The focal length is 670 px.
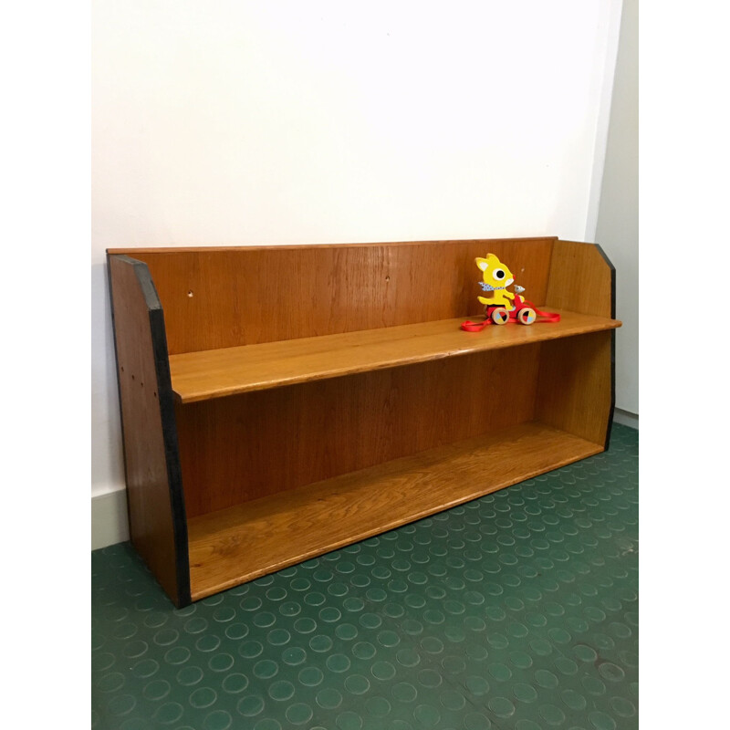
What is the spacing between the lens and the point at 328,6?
6.53 ft

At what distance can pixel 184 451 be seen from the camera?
6.54ft

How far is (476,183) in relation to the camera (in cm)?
253

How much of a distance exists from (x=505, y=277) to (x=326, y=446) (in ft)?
2.95

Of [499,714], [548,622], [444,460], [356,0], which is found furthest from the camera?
[444,460]

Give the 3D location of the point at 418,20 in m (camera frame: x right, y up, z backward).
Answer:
(0.18, 1.14, -2.21)

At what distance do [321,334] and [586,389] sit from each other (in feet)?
4.08

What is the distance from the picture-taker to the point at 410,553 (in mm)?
1963

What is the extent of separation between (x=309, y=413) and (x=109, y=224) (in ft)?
2.82

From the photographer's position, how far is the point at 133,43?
170cm

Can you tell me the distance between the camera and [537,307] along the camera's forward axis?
2844mm

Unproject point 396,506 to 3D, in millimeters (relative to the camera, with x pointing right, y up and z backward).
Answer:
(103, -462, -2172)

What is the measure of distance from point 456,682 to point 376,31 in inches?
73.9

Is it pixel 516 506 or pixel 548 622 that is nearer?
pixel 548 622

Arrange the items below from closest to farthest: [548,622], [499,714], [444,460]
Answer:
[499,714] → [548,622] → [444,460]

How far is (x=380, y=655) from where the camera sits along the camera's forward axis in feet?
5.03

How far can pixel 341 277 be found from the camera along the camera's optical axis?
2188 millimetres

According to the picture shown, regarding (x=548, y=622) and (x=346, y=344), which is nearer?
(x=548, y=622)

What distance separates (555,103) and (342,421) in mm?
1566

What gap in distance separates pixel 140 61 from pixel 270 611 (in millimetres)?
1444

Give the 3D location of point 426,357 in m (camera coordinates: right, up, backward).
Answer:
(0.18, 0.02, -1.99)

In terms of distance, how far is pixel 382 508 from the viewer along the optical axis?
85.0 inches

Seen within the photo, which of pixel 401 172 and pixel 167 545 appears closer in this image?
pixel 167 545
